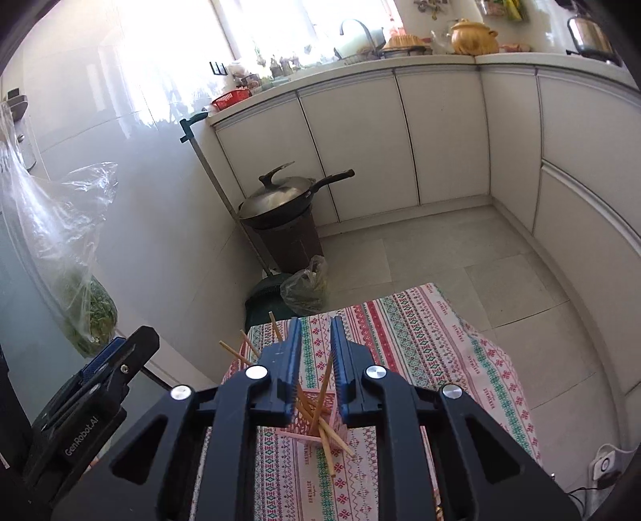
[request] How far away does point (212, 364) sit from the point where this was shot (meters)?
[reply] Approx. 0.703 meters
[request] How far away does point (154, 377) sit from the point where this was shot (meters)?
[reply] Approx. 0.371 meters
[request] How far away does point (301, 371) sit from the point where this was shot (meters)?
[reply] Approx. 0.448 meters
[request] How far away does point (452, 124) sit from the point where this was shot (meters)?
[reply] Approx. 0.827 meters
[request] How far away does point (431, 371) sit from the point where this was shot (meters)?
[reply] Approx. 0.360 meters
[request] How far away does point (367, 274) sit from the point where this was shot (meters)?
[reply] Approx. 0.998 meters
